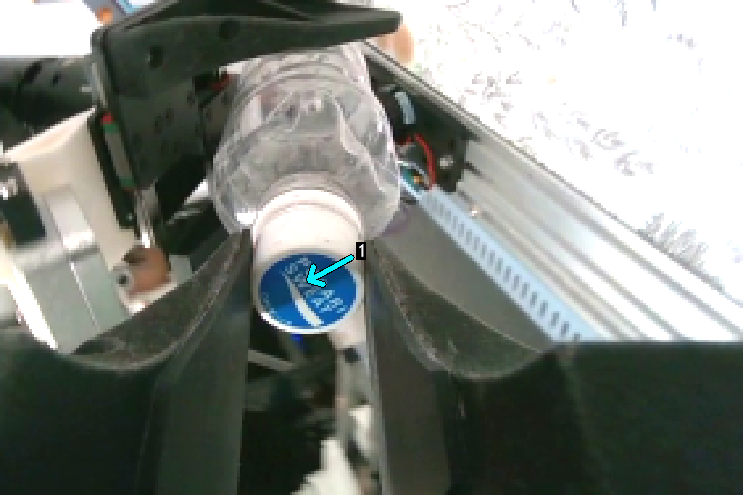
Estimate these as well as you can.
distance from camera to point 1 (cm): 14
